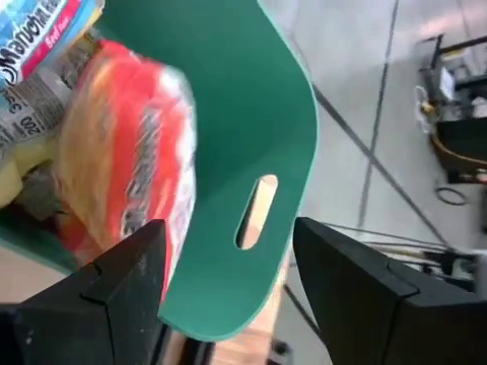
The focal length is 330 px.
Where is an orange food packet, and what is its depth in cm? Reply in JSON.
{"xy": [127, 152], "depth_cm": 13.9}
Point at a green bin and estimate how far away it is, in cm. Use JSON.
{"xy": [218, 152], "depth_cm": 28.8}
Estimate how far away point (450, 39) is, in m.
4.011
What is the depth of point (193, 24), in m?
0.221
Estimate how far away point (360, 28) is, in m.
2.554
